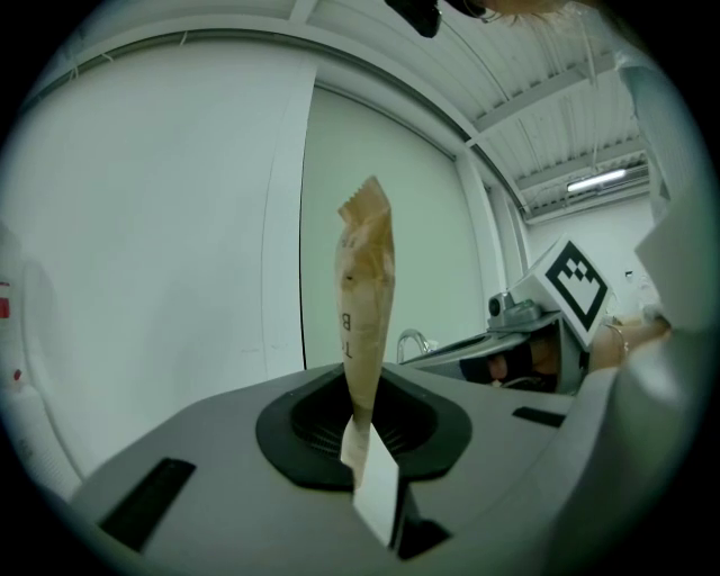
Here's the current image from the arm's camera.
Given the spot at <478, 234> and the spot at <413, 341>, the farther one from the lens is the spot at <478, 234>.
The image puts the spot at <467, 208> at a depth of 1.37 m.
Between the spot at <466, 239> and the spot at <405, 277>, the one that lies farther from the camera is the spot at <466, 239>.
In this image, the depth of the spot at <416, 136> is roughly 1.18 m.
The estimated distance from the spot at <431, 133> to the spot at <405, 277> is 1.56 m.
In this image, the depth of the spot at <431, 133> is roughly 1.23 m.
